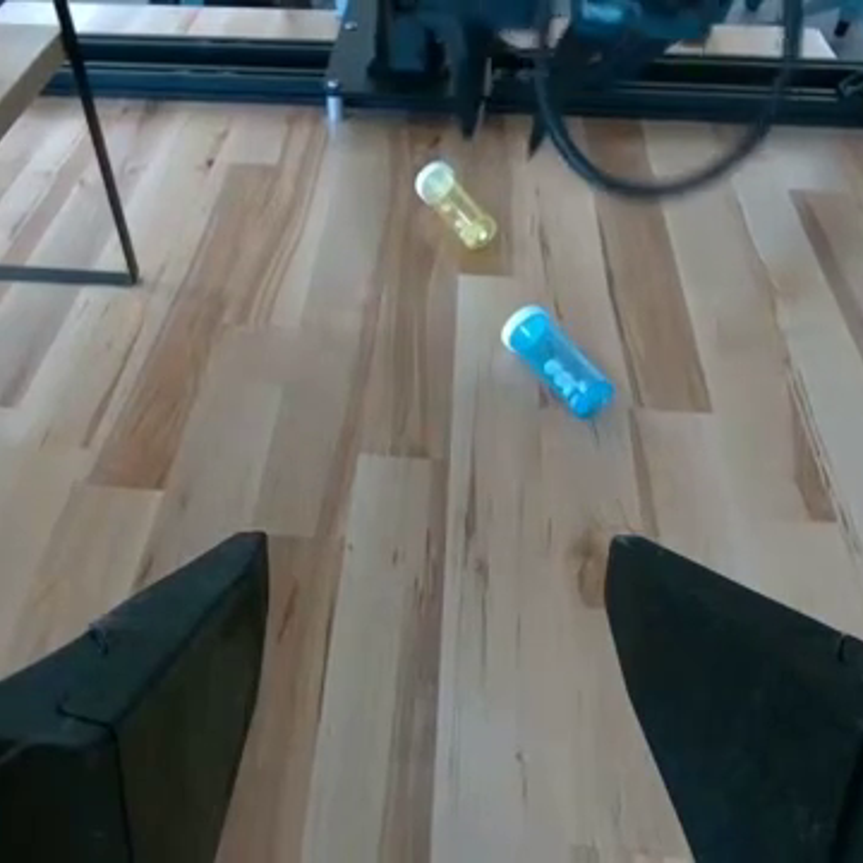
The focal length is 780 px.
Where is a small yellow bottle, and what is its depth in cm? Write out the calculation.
Location: (437, 183)
Edges: (422, 169), (490, 240)
Size in pixels = sqrt((490 - 422)^2 + (240 - 169)^2) = 98 px
True size: about 6.6 cm
Depth = focal length * true size / size in pixels = 780 * 6.6 / 98 = 52.5 cm
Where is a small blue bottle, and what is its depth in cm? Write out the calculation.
Location: (533, 336)
Edges: (512, 314), (603, 406)
Size in pixels = sqrt((603 - 512)^2 + (406 - 314)^2) = 129 px
True size: about 6.8 cm
Depth = focal length * true size / size in pixels = 780 * 6.8 / 129 = 41.1 cm
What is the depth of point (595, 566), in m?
0.339
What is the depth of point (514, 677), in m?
0.307
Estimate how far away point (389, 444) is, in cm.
38.5
